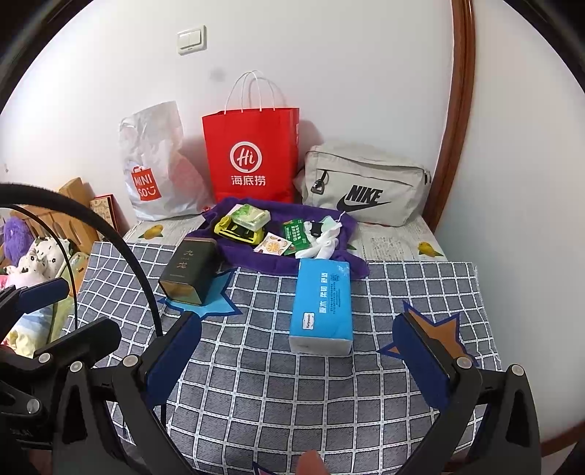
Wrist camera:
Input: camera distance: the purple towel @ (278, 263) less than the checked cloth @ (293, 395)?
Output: no
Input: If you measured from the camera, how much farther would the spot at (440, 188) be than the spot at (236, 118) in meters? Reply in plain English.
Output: About 0.187 meters.
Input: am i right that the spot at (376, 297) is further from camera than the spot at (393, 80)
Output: no
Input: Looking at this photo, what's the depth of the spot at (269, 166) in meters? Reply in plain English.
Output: I'd estimate 0.534 meters.
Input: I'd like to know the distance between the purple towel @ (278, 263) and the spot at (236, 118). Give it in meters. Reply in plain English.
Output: Around 0.361 meters.
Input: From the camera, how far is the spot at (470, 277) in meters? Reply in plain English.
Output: 0.403 meters from the camera.
